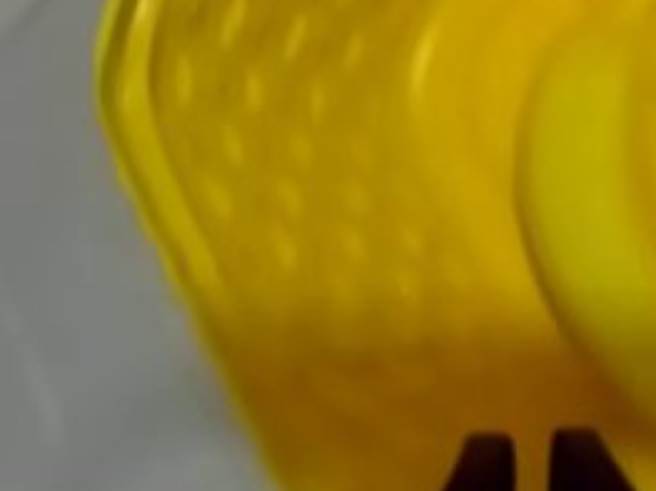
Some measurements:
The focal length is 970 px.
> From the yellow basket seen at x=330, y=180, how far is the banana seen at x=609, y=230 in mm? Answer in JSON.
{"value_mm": 74}
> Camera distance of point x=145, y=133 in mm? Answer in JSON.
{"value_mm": 223}
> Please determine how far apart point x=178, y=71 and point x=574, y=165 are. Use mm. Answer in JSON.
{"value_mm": 107}
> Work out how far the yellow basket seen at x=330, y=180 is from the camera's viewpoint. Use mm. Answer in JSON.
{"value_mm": 252}
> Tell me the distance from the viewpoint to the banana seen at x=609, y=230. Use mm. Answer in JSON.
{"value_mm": 245}
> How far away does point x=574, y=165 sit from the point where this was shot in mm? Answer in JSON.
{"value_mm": 252}
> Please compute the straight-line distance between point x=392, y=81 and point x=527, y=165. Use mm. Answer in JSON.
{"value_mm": 43}
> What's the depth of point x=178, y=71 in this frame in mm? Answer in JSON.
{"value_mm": 227}
